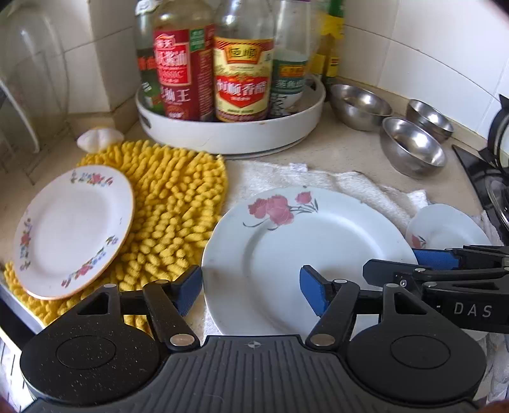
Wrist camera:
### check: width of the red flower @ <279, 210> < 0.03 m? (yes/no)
yes

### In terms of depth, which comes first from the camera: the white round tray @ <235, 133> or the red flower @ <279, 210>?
The red flower is nearer the lens.

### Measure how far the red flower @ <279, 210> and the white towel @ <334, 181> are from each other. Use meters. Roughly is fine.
Around 0.13 m, point to point.

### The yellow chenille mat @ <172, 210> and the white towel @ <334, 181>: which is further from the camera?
I'd go with the white towel.

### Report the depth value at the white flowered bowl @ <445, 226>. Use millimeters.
229 mm from the camera.

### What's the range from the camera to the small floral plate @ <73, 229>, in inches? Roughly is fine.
The small floral plate @ <73, 229> sits about 8 in away.

